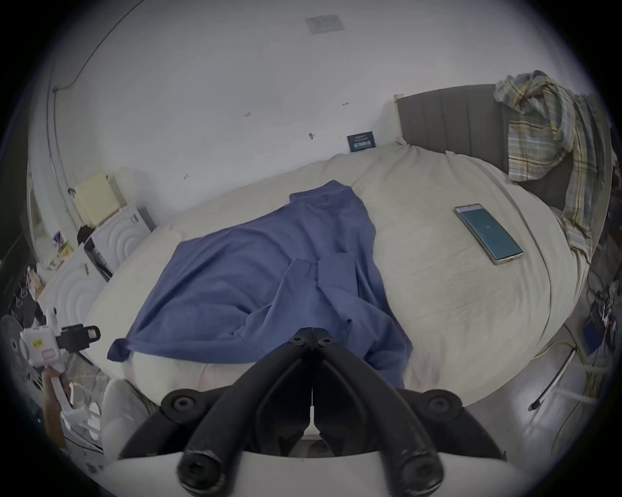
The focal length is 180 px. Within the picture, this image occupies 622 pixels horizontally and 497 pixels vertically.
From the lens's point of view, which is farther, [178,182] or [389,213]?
[178,182]

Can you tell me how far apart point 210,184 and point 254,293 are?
4.113 ft

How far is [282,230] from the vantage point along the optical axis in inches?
16.43

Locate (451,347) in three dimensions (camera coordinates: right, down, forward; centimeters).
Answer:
(15.7, 11.0, 14.7)

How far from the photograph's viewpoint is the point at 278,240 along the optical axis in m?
0.386

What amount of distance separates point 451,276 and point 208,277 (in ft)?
1.490

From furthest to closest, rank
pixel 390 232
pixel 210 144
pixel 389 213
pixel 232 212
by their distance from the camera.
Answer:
pixel 210 144 → pixel 232 212 → pixel 389 213 → pixel 390 232

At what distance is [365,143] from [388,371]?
49.78 inches

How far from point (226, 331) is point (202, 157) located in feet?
4.328

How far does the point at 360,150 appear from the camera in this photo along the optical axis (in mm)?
1087

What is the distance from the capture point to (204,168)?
1.124 m

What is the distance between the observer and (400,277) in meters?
0.242

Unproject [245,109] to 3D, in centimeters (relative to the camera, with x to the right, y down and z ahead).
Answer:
(-41.9, -89.4, 91.3)

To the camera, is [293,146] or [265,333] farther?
[293,146]

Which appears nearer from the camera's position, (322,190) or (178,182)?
(322,190)

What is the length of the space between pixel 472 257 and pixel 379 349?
214 millimetres

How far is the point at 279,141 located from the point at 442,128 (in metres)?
0.939

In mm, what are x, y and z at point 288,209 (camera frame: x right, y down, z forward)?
(-57, -102, 468)

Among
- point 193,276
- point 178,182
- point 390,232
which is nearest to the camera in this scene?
point 390,232

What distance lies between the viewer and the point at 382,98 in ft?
2.840

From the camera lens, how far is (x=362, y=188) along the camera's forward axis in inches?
19.31

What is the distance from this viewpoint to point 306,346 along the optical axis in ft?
0.285

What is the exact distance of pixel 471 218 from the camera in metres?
0.266
